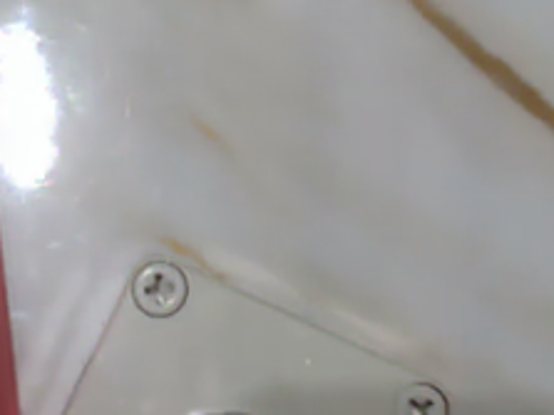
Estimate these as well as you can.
Query: Could you estimate how far pixel <490, 371> is from the camera?
Result: 32.6 centimetres.
Query: Range to pixel <132, 95>?
Result: 31.8 centimetres.
Query: Where along the depth axis is pixel <537, 376>, counting from the camera?
Result: 32.7 centimetres.
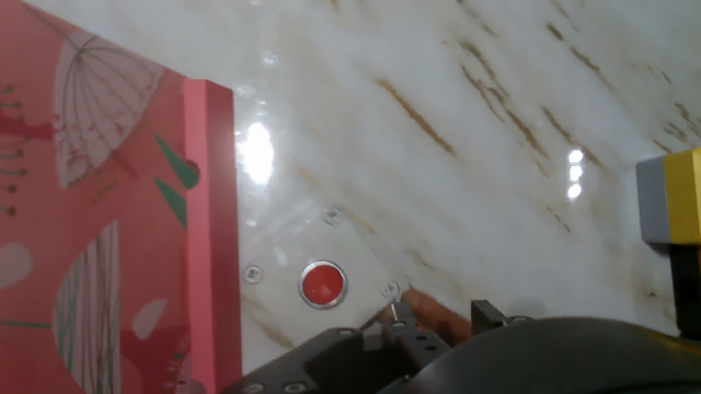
Query: Could you estimate how far pixel <518, 149> is from the camera?
Result: 41.3 centimetres.
Query: Range to pixel <188, 107>?
Result: 35.6 centimetres.
Query: Where along the depth axis is pixel <96, 157>, counting from the camera?
Result: 27.9 centimetres.
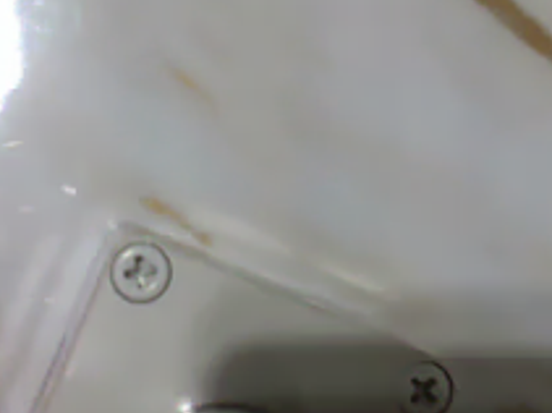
Query: Could you estimate how far pixel <480, 247> is from the camera?
Result: 32.1 centimetres.
Query: Range to pixel <477, 69>?
Result: 32.0 centimetres.
Query: Where along the depth axis is pixel <529, 79>, counting from the camera?
Result: 32.2 centimetres.
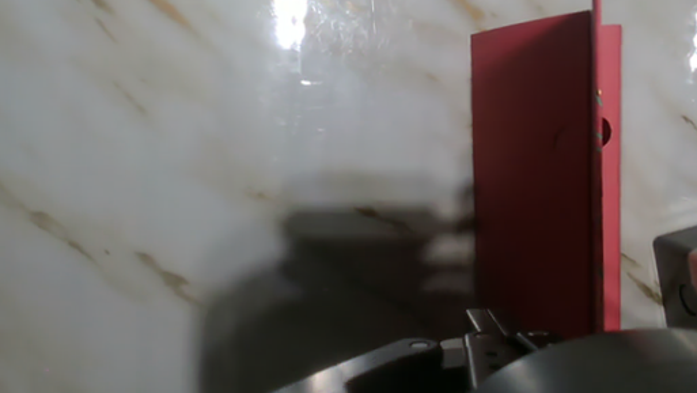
Query: Could you estimate how far pixel <118, 280> is from the camera?
Result: 41.9 centimetres.
Query: Range to pixel <648, 267>?
Result: 44.0 centimetres.
Query: Where along the depth axis is pixel <209, 143>, counting from the camera?
Result: 40.8 centimetres.
